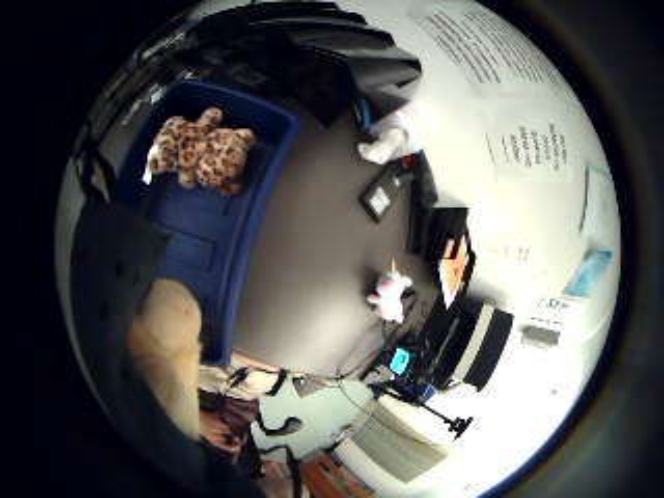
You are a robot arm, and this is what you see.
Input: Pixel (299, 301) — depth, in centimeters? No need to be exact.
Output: Around 31 centimeters.
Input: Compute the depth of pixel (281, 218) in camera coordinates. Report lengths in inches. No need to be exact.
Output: Looks like 11 inches.
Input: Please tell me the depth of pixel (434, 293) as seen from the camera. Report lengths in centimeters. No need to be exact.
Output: It's about 67 centimeters away.
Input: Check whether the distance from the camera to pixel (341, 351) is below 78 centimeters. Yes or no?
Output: yes
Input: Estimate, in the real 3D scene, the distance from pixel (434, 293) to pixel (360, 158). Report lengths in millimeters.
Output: 697 millimeters
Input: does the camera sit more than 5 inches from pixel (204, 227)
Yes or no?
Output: yes
